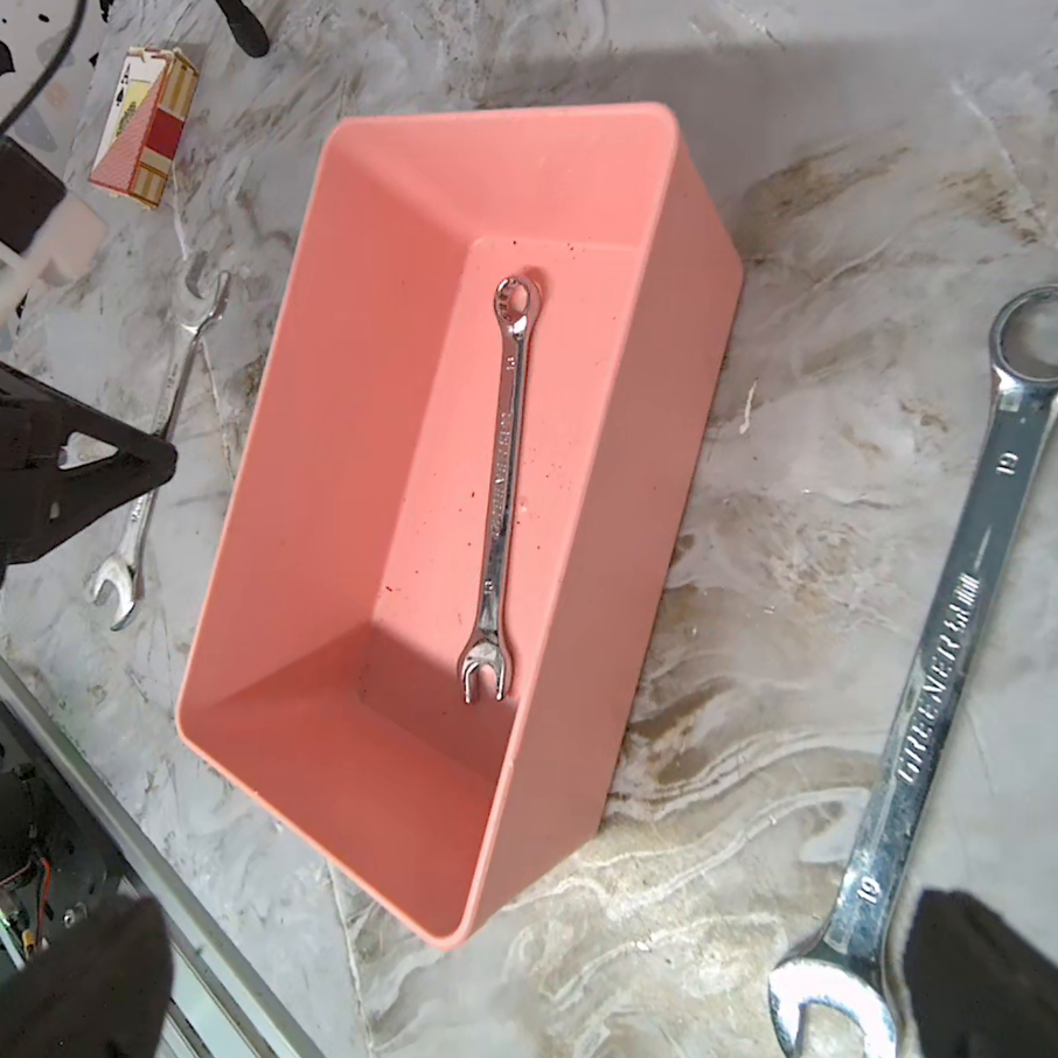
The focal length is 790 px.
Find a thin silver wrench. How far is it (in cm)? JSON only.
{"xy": [484, 652], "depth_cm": 32.1}
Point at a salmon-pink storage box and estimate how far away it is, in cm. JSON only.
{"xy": [445, 793], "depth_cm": 30.9}
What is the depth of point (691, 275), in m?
0.244
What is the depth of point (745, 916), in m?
0.256
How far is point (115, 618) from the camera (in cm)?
49.3
